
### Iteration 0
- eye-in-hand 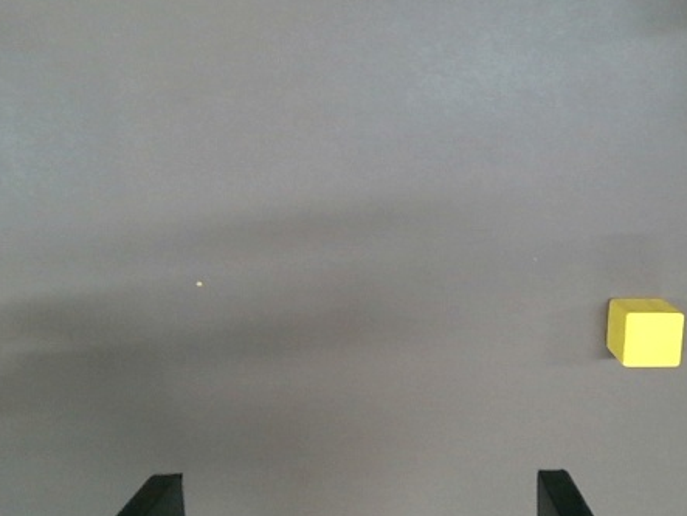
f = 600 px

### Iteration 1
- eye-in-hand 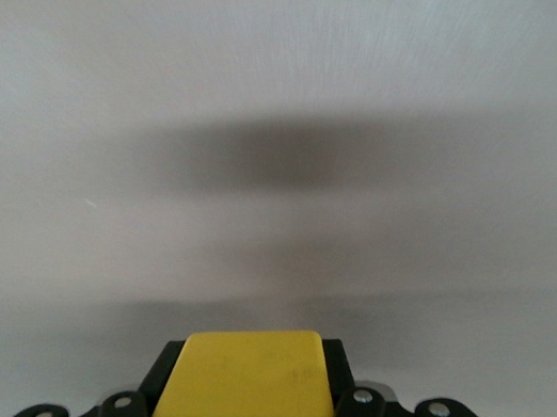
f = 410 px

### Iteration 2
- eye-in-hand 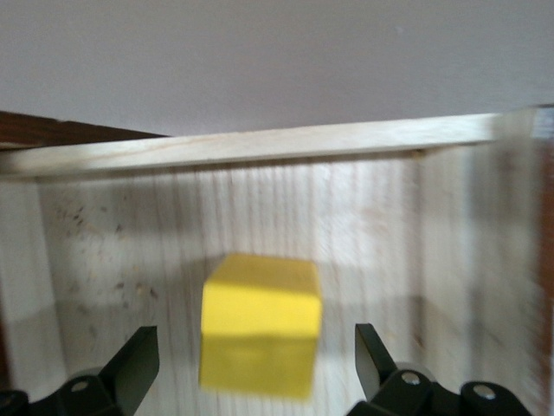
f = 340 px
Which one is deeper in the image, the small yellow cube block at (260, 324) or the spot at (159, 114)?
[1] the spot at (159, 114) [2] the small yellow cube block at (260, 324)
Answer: 1
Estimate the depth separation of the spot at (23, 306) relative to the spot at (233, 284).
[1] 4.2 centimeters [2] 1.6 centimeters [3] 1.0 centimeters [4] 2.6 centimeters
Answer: 1
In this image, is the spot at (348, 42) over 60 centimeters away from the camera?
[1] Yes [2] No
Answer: 2
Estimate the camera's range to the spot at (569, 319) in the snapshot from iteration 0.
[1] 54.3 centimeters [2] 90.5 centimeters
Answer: 1
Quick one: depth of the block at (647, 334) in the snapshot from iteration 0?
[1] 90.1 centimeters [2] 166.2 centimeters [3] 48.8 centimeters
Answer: 3
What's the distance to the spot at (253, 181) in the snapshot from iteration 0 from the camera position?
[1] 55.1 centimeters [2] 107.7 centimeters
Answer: 1
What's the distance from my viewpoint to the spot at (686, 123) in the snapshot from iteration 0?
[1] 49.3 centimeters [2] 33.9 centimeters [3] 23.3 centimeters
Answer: 1
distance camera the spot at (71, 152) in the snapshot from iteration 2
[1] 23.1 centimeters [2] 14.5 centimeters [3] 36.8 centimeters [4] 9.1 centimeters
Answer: 2
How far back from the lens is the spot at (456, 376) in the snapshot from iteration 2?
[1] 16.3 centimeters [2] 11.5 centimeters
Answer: 1
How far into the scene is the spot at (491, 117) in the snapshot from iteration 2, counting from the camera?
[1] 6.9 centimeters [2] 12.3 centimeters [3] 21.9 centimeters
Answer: 2
